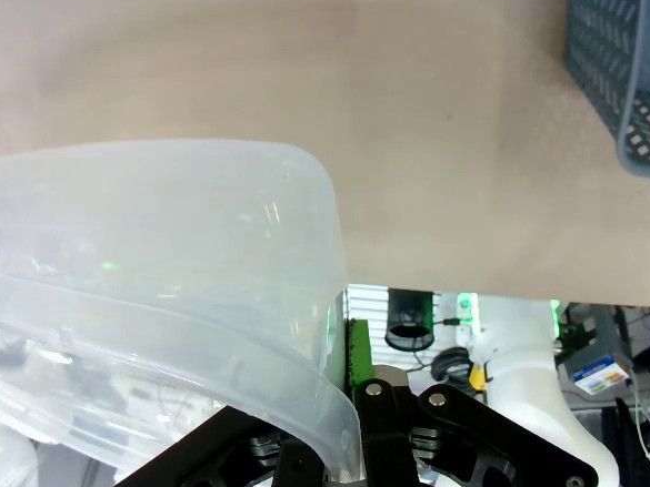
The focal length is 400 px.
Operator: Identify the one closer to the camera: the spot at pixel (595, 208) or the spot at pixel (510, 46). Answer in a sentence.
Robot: The spot at pixel (510, 46) is the nearer one.
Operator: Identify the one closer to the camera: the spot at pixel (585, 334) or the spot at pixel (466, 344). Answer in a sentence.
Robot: The spot at pixel (466, 344) is the nearer one.
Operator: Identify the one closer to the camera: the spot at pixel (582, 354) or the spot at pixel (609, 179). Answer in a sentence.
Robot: The spot at pixel (609, 179) is the nearer one.
